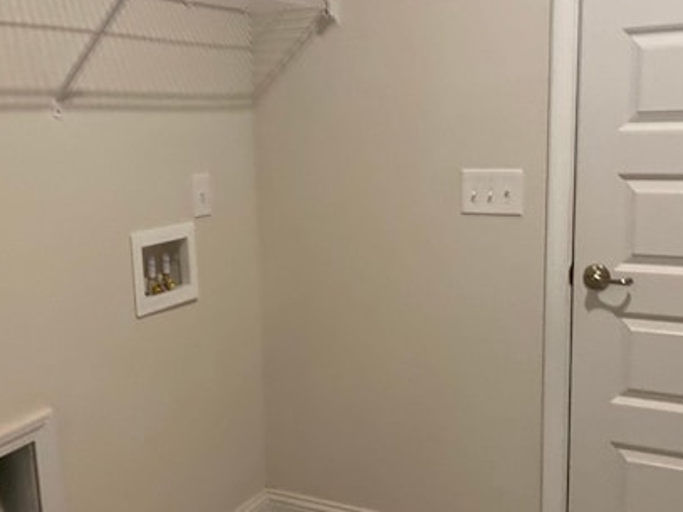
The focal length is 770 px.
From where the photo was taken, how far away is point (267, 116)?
7.89 feet

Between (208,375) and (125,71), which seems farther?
(208,375)

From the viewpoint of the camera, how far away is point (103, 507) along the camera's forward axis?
76.2 inches

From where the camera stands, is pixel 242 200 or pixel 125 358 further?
pixel 242 200

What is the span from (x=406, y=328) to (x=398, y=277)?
153 mm

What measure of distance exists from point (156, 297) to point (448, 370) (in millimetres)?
868

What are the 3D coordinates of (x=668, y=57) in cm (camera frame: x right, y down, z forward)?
(79, -48, 188)

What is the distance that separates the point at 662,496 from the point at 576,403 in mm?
311

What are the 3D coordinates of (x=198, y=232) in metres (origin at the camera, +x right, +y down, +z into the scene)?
(-0.42, -0.07, 2.21)

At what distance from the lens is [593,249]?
204cm

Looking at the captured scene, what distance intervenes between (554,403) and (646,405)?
0.23 m

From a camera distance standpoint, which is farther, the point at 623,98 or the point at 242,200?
the point at 242,200

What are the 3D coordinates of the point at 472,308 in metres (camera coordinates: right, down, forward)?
(0.37, 0.15, 2.20)

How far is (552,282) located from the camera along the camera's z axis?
2.08 m

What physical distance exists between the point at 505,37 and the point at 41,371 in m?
1.44

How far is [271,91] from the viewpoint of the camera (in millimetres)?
2386

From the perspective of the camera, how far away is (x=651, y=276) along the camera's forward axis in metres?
1.99

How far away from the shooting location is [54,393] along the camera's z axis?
5.80 ft

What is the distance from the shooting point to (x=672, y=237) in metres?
1.95

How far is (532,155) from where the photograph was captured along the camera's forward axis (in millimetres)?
2061

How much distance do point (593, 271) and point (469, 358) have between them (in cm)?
43
